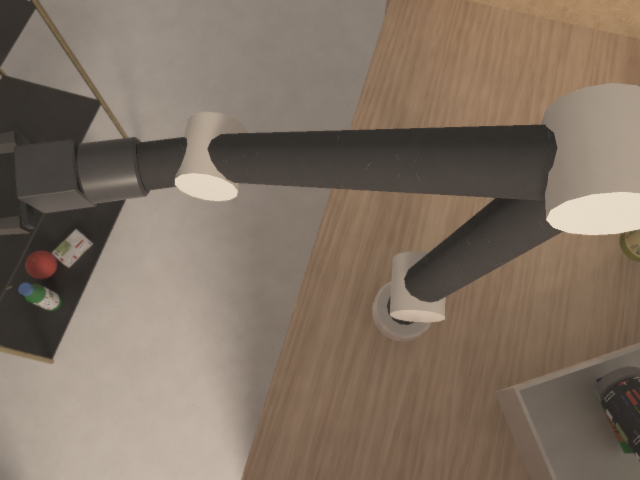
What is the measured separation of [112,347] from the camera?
1.42 meters

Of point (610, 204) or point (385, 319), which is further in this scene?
point (385, 319)

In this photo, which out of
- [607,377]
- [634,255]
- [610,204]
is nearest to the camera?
[610,204]

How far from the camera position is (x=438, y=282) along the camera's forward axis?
526 millimetres

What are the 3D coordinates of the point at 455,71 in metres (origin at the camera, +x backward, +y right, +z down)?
(-0.901, 0.232, -0.288)

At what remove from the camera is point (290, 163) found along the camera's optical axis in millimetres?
449

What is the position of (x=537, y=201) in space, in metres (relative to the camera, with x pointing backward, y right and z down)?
(-0.350, 0.144, -0.026)

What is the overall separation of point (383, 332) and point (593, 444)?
0.31 m

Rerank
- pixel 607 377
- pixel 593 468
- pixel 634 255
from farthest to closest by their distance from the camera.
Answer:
pixel 634 255 → pixel 593 468 → pixel 607 377

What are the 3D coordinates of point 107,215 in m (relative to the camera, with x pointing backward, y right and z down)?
(-1.537, -0.620, -0.071)

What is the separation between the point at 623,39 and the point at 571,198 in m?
0.81

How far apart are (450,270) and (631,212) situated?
20.2cm

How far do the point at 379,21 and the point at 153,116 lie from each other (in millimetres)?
816

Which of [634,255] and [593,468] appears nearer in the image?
[593,468]

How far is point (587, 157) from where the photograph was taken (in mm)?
296

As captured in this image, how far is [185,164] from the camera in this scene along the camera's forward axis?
1.693 ft

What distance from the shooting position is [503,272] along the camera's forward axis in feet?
2.56

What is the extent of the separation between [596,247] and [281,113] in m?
1.10

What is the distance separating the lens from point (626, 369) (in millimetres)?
637

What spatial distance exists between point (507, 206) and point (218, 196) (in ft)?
0.98

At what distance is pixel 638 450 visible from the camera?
590mm

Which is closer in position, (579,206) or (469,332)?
(579,206)

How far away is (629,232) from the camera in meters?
0.77
